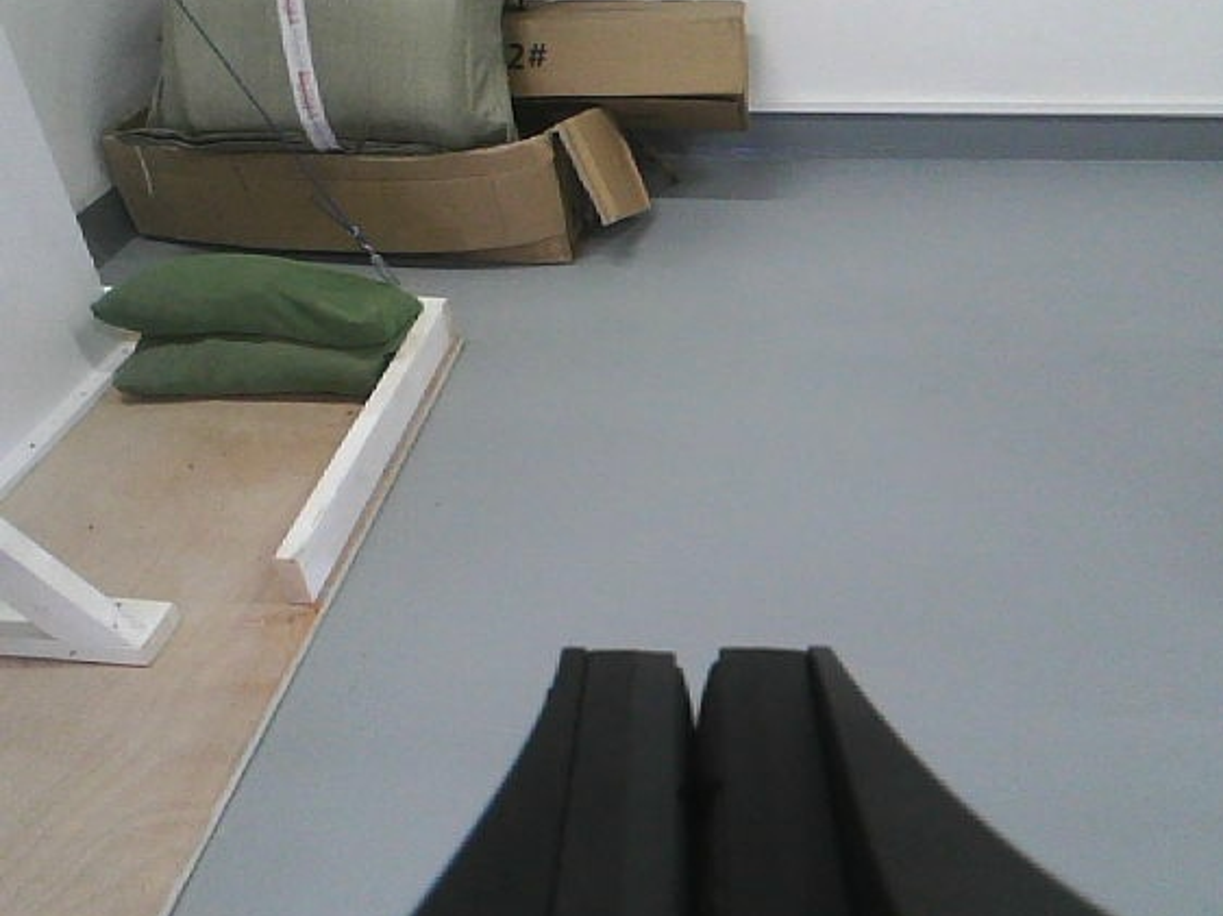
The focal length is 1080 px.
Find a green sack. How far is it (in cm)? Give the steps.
Pixel: (273, 296)
Edge pixels: (111, 289), (421, 308)
Apparent size = √((421 − 111)² + (308 − 289)²) = 311 px
True size ≈ 47.4 cm
Distance from the camera = focal length × true size / apparent size = 1080 × 47.4 / 311 = 164.6 cm
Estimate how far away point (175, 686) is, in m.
1.28
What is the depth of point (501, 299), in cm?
204.6
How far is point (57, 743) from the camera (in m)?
1.22
